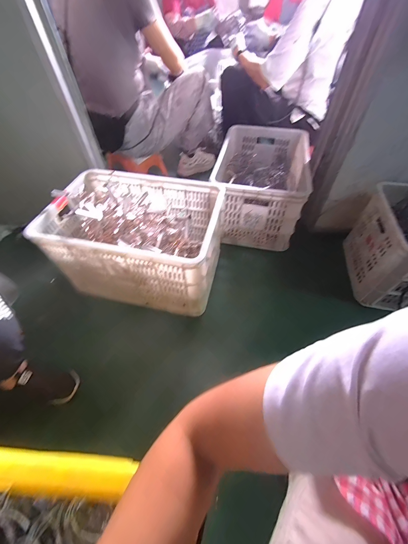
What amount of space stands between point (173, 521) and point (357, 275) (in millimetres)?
957

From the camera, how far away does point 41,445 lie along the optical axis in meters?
0.559

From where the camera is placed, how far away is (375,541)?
0.234 metres

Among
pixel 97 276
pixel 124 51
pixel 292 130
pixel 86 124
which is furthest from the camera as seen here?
pixel 292 130

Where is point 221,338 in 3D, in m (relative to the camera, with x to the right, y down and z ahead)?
(0.061, 0.234, 0.812)

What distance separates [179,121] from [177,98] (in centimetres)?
10.1

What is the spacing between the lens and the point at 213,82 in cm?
123.8

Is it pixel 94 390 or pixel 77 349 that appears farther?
pixel 77 349

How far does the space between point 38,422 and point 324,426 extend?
74.3 centimetres

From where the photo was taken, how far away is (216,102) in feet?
4.378

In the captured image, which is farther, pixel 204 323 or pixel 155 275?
pixel 204 323

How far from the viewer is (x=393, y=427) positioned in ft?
0.394

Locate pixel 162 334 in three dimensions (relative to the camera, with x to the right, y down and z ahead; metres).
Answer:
(-0.145, 0.221, 0.811)

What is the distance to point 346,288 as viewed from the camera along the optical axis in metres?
0.935

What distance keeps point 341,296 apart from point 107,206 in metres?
0.941

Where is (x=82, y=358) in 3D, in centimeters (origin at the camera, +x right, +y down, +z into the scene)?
(-39.5, 28.0, 75.1)

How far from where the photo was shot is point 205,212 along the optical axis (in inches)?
35.27

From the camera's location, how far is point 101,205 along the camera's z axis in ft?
2.417

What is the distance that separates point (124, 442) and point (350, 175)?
1.118 meters

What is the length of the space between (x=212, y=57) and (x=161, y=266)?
7.134ft

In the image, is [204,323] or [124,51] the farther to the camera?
[124,51]

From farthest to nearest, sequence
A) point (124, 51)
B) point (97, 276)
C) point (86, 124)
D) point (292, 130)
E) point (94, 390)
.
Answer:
point (292, 130), point (124, 51), point (86, 124), point (97, 276), point (94, 390)

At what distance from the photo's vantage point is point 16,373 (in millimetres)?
614
